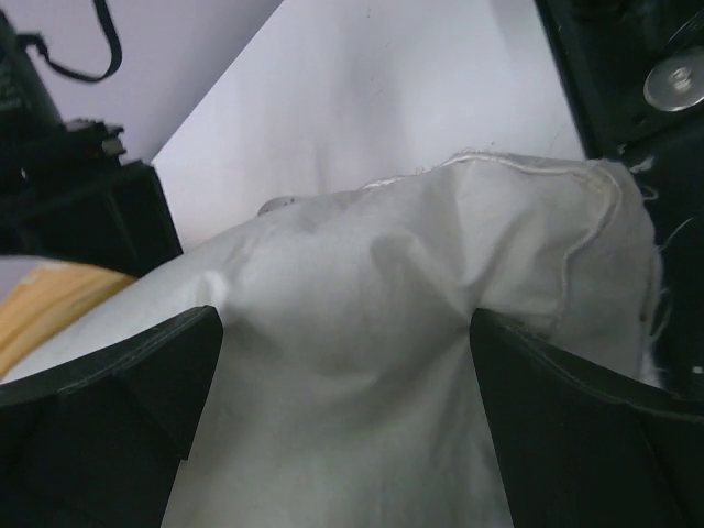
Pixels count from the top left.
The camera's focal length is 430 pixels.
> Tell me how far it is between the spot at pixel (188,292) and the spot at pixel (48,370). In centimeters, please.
It comes to 6.4 centimeters.
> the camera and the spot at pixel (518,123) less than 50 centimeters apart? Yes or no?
yes
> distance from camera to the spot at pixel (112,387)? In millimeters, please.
I'd say 88 millimeters.
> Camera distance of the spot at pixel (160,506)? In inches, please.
Somewhere near 4.3 inches.
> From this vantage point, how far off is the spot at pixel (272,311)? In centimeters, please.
Its depth is about 14.1 centimeters.
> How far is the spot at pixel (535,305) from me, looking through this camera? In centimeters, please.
It's 13.4 centimeters away.
